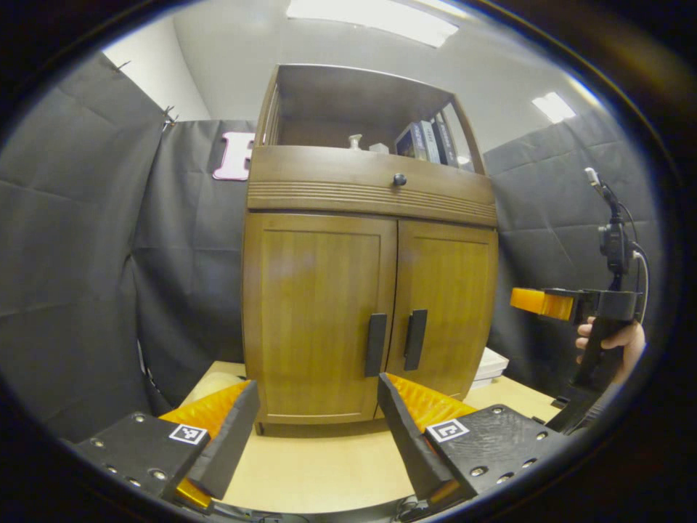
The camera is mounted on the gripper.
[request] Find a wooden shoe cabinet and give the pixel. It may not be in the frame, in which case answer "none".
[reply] (369, 196)
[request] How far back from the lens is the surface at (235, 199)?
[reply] Approximately 0.969 meters.
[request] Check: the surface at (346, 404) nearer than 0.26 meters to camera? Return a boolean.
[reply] False
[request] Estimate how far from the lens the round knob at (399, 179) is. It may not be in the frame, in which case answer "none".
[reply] Approximately 0.427 meters.
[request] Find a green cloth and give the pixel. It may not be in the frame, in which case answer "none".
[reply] none
